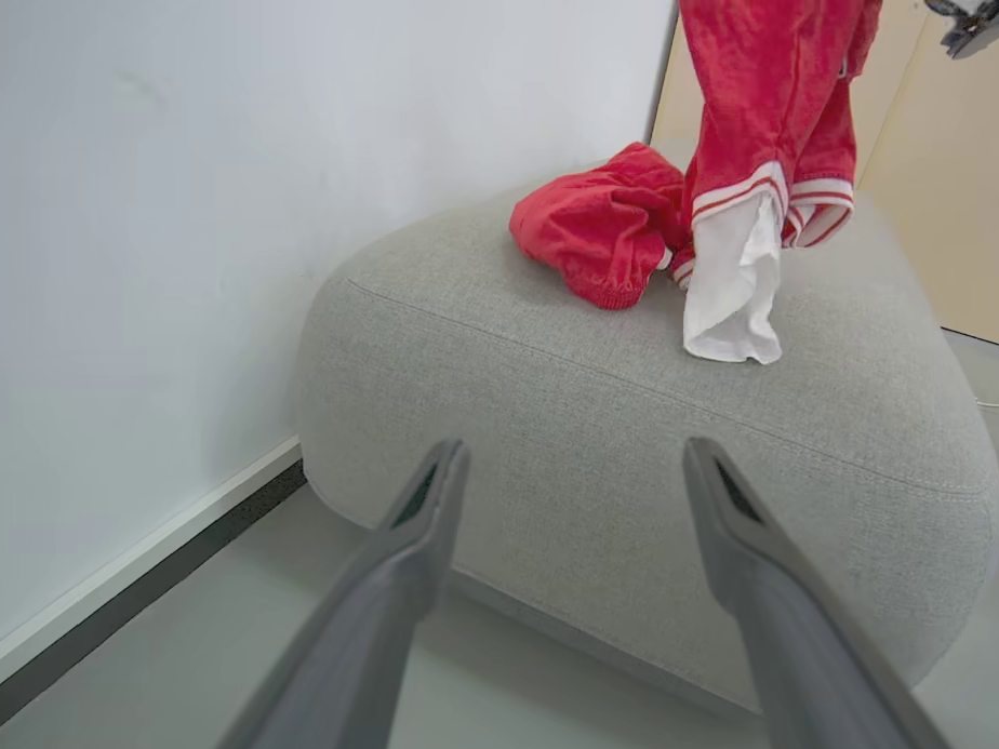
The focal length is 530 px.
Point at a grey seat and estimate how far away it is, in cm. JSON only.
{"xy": [627, 433], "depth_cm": 34.9}
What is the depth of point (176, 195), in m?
0.399
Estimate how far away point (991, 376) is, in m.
1.268
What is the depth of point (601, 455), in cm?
35.4
